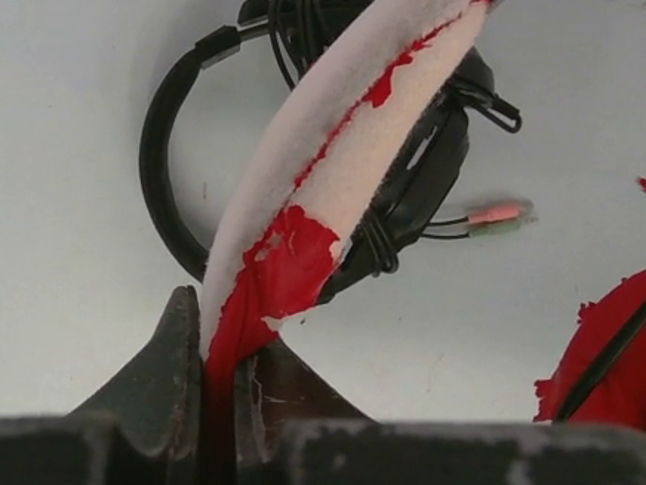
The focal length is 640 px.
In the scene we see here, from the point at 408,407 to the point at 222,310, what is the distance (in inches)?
13.23

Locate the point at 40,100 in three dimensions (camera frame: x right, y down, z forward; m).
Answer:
(-0.162, -0.082, 0.344)

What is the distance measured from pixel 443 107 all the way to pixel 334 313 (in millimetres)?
139

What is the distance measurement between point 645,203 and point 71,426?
467 millimetres

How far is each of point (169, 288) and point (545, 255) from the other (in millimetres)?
239

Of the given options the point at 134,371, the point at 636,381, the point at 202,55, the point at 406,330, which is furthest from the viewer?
the point at 406,330

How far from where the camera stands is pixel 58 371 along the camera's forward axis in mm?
358

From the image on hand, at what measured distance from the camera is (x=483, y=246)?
1.371 feet

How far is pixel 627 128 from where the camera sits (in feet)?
1.433

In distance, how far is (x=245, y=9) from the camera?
34.6 cm

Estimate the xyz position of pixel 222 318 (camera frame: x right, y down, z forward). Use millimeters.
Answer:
(-16, 12, 98)

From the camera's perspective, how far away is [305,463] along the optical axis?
34 millimetres

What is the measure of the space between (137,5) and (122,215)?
0.122m

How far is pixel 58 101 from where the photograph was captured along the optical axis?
346 millimetres

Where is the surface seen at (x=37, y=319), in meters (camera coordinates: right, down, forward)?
(-0.167, 0.045, 0.352)

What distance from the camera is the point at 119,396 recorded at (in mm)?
83

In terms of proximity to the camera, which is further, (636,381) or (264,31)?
(264,31)

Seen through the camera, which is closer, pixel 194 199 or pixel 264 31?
pixel 264 31

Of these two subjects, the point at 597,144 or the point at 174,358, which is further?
the point at 597,144

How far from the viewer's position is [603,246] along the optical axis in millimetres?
439

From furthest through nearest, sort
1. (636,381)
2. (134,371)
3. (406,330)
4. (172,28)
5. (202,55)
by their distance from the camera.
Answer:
(406,330) → (172,28) → (202,55) → (636,381) → (134,371)

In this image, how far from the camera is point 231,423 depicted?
0.083 meters
